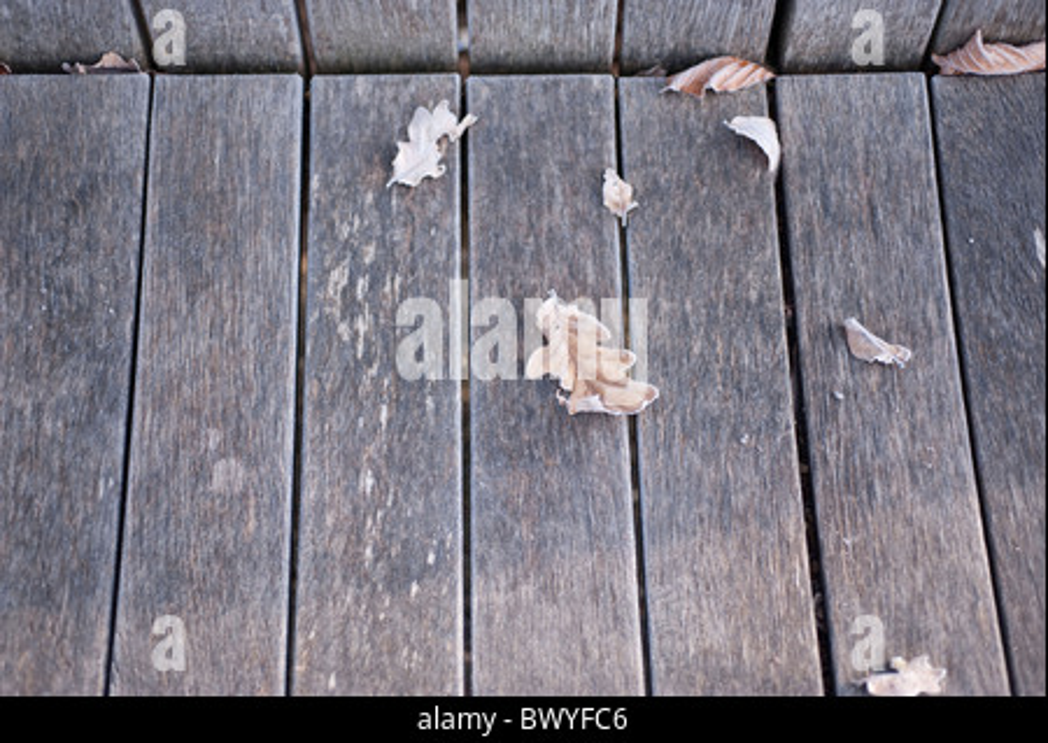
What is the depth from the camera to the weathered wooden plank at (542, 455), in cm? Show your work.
Opposite edges: (554, 77), (558, 693)
Actual size parallel to the image plane ≈ 35.3 cm
Size in the image = √((558 - 554)² + (693 - 77)²) = 616 px
Focal length ≈ 2520 px
Depth = focal length × actual size / size in the image = 2520 × 35.3 / 616 = 144.4 cm
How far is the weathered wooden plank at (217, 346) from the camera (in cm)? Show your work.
Opposite edges: (225, 77), (201, 697)
Actual size parallel to the image plane ≈ 35.7 cm
Size in the image = √((225 - 201)² + (697 - 77)²) = 620 px
Depth = focal length × actual size / size in the image = 2520 × 35.7 / 620 = 145.1 cm
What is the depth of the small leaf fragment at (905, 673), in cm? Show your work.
Opposite edges: (863, 680), (946, 675)
Actual size parallel to the image plane ≈ 4.7 cm
Size in the image = √((946 - 863)² + (680 - 675)²) = 83 px
Depth = focal length × actual size / size in the image = 2520 × 4.7 / 83 = 142.7 cm
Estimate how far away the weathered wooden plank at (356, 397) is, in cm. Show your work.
Opposite edges: (379, 77), (375, 693)
Actual size parallel to the image plane ≈ 35.4 cm
Size in the image = √((379 - 375)² + (693 - 77)²) = 616 px
Depth = focal length × actual size / size in the image = 2520 × 35.4 / 616 = 144.8 cm
